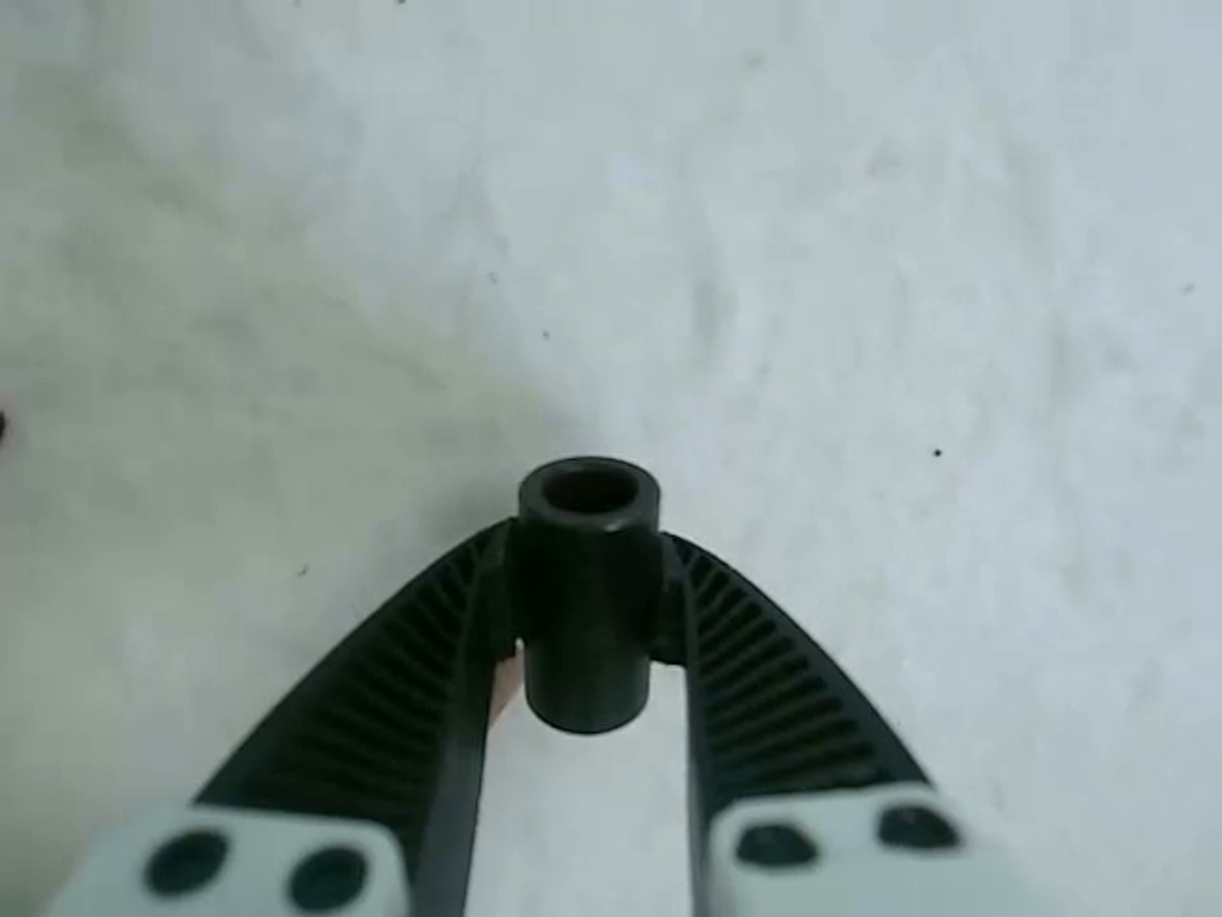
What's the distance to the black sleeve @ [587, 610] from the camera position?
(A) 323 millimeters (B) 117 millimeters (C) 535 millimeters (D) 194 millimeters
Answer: (B) 117 millimeters
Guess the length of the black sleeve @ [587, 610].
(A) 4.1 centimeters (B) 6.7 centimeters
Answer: (A) 4.1 centimeters
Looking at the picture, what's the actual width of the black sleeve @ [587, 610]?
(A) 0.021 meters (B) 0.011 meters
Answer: (A) 0.021 meters
